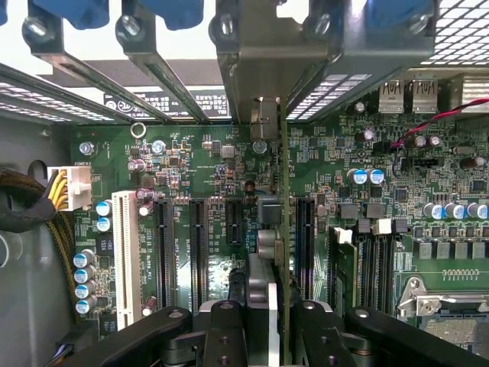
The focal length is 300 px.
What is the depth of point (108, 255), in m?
0.176
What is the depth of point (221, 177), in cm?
17.4
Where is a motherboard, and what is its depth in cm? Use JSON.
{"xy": [390, 231], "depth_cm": 15.9}
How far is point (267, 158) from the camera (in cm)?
17.4
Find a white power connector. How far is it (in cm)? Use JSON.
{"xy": [79, 175], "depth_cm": 16.0}
